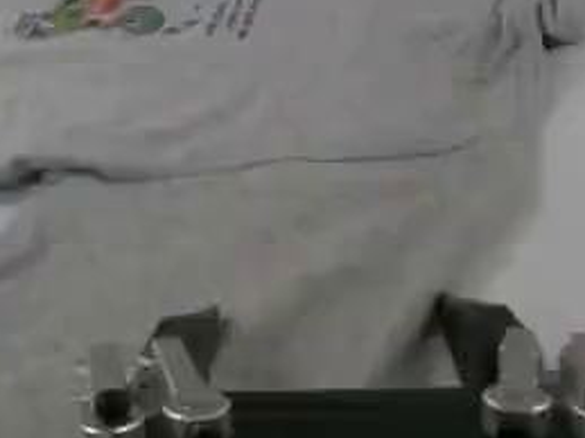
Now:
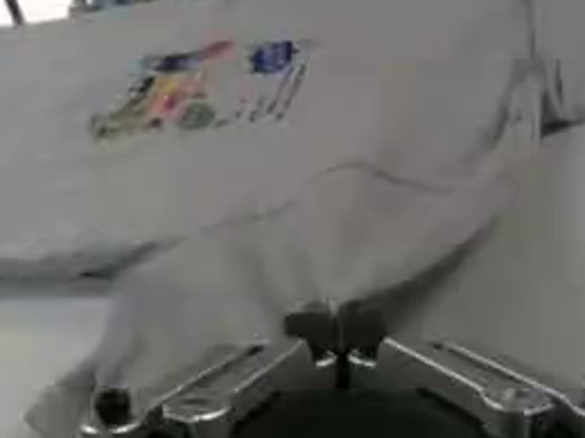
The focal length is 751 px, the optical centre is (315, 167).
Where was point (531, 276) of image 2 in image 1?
[505, 272]
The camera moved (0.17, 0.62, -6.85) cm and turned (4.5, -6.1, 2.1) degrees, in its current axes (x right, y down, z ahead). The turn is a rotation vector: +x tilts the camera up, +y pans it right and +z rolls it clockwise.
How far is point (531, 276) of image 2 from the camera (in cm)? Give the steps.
Match in image 1: (505, 272)
Lens distortion: small
With the camera's turn undone = (505, 272) rotated by (-4.5, 6.1, -2.1) degrees = (601, 329)
Shift in x = 601 − 531 = 70 px
Pixels from centre = 601 − 315 = 286 px
Depth = (focal length × move right − pixels from centre × move ahead) ÷ shift = (751 × 0.17 − 286 × (-6.85)) ÷ 70 = (127.67 − (-1959.1)) ÷ 70 = 2086.77 ÷ 70 = 29.8 cm
